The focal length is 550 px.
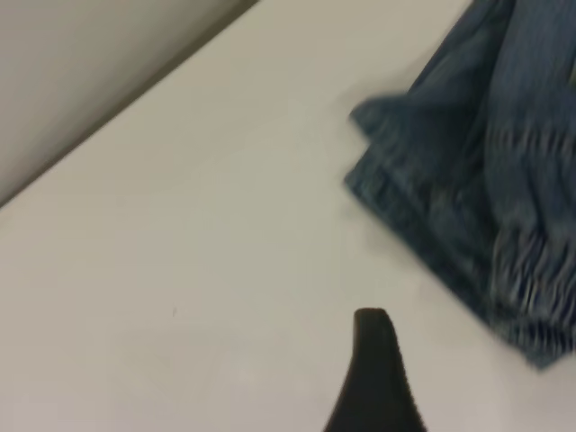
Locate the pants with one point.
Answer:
(477,179)

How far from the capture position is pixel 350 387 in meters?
0.093

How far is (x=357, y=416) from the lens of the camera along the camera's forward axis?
84mm
